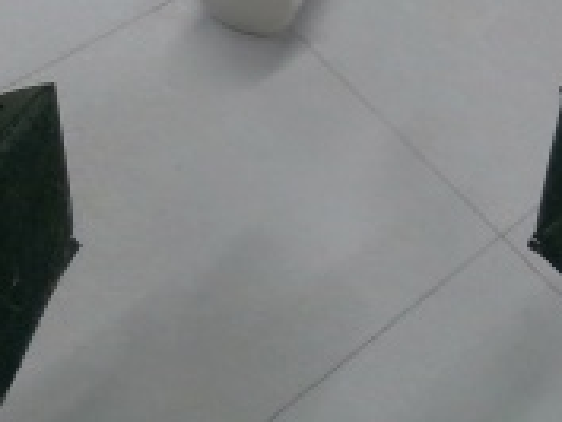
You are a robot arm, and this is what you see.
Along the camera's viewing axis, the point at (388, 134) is 15.1 cm out.
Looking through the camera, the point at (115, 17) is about 16.3 cm away.
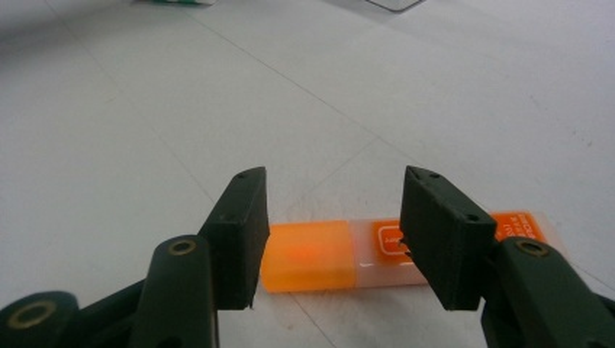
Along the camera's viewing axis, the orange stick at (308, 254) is 12.3 cm out.
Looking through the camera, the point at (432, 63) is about 21.7 cm away.
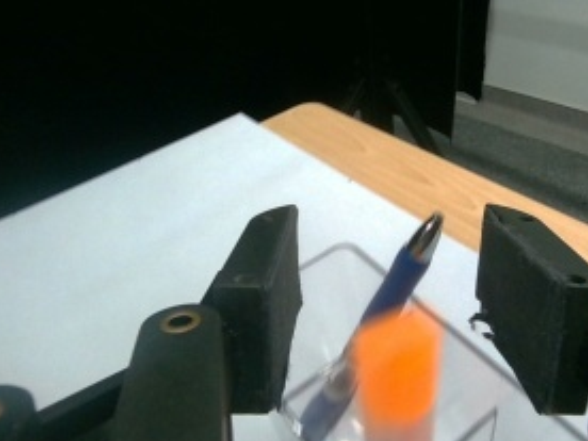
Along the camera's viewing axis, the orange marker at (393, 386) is 14.5 cm out.
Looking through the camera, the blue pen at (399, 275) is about 15.4 cm away.
